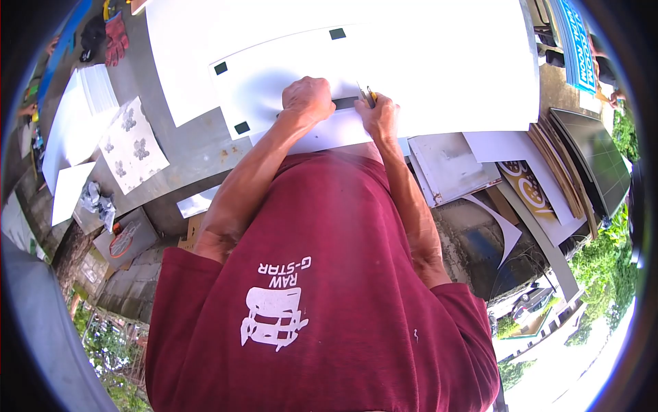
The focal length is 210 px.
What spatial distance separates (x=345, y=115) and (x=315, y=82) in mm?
139

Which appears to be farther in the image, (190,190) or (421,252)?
(190,190)

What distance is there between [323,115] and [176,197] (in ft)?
5.583

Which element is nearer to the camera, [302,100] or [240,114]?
[302,100]

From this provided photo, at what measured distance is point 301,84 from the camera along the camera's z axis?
0.300 m

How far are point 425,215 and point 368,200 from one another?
0.146 metres

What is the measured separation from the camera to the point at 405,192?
0.356 m

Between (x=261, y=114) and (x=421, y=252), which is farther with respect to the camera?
(x=261, y=114)

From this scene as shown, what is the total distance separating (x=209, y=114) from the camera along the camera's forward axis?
0.408 metres

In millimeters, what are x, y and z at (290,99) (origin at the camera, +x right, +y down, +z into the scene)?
(-54, -179, 299)

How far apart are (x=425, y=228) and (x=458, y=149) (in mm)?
1059

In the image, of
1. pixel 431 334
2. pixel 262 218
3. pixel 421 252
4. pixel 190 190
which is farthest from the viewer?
pixel 190 190

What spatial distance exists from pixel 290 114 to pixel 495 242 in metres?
1.123

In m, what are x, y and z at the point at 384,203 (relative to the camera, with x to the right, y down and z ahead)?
(0.097, -0.014, 0.325)

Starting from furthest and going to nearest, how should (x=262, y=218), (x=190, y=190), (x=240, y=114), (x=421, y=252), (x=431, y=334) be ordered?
(x=190, y=190) → (x=240, y=114) → (x=421, y=252) → (x=262, y=218) → (x=431, y=334)

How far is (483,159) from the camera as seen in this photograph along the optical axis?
990mm

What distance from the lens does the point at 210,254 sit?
0.249 metres

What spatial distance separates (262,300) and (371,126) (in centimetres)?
33.0

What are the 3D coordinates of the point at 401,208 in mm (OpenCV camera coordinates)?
(141, -8, 366)

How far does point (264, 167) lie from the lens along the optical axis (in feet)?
0.944

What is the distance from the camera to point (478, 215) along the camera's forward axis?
99.4cm

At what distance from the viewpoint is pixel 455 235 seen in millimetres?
944

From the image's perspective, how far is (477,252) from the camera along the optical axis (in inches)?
32.54
